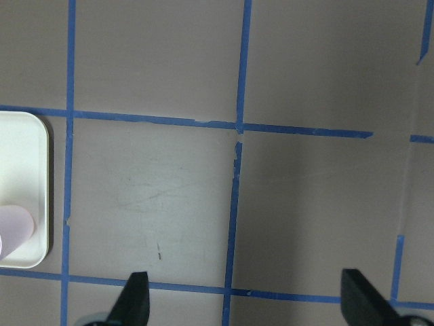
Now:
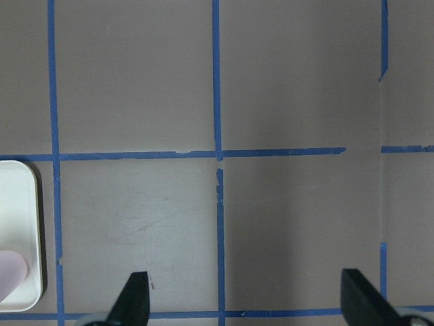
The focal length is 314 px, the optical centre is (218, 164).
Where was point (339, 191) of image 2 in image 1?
[361, 178]
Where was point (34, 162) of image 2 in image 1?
[47, 117]
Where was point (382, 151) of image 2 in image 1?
[411, 139]
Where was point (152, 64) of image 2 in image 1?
[178, 24]
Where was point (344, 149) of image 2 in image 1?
[371, 133]
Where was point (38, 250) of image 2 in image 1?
[46, 208]
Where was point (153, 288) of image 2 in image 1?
[160, 259]
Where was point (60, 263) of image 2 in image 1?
[67, 224]
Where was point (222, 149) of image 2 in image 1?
[244, 121]
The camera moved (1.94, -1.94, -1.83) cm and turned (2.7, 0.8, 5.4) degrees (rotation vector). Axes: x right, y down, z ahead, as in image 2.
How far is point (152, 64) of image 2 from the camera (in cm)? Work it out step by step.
Match in image 1: (178, 24)
Lens distortion: small
Corrected for the turn = (178, 24) rotated by (-2.7, -0.8, -5.4) degrees = (162, 46)
Shift in y = 46 - 64 = -18 px
Pixels from centre = 46 - 164 = -118 px
Depth = (focal length * move down - pixels from centre * move ahead) / shift = (314 * (-1.94) - (-118) * (-1.83)) / (-18) = (-609.16 - 215.94) / (-18) = -825.1 / (-18) = 45.8 cm
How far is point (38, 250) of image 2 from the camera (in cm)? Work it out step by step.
Match in image 1: (46, 208)
Lens distortion: small
Corrected for the turn = (46, 208) rotated by (-2.7, -0.8, -5.4) degrees = (44, 240)
Shift in y = 240 - 250 = -10 px
Pixels from centre = 240 - 164 = 76 px
Depth = (focal length * move down - pixels from centre * move ahead) / shift = (314 * (-1.94) - 76 * (-1.83)) / (-10) = (-609.16 - (-139.08)) / (-10) = -470.08 / (-10) = 47.0 cm
